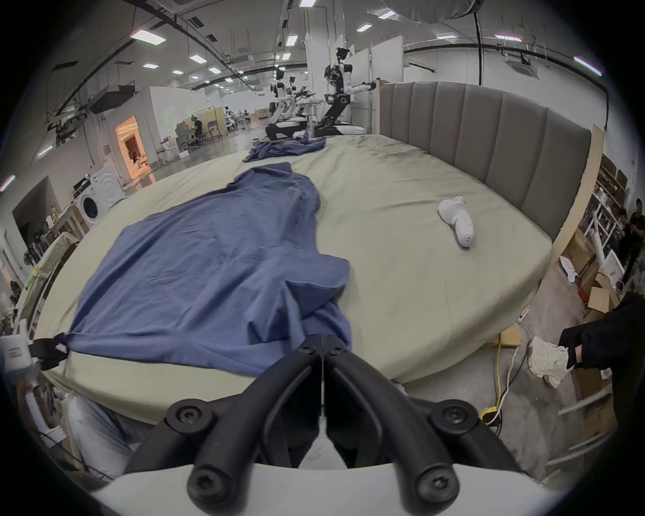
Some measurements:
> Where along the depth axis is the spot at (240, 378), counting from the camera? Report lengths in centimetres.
15.2 centimetres.
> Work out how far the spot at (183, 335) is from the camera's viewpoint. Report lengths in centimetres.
17.5 centimetres or so.
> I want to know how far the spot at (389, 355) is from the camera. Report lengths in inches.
Roughly 6.4 inches from the viewpoint.
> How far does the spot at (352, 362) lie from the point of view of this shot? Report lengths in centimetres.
I'd estimate 7.7 centimetres.
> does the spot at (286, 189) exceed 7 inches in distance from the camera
Yes.
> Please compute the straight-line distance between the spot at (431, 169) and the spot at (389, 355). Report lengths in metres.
They're about 0.615 metres apart.
